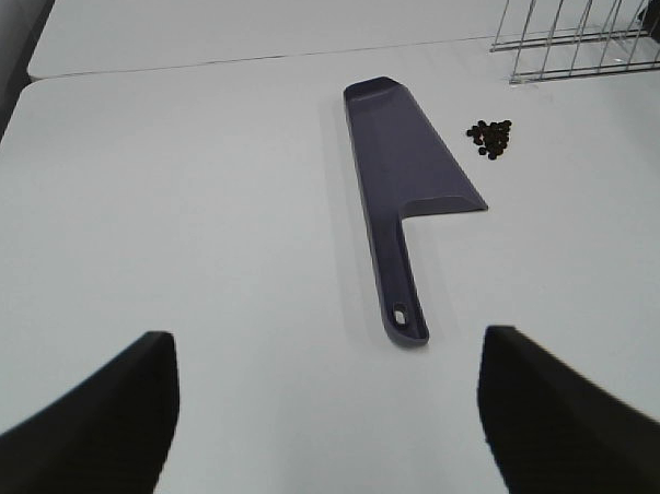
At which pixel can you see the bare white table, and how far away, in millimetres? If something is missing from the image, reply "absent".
column 197, row 227, 490 mm
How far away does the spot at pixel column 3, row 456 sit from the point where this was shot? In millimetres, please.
72 mm.
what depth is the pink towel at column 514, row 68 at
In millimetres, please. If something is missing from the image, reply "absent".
absent
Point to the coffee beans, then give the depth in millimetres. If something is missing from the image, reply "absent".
column 490, row 137, 563 mm
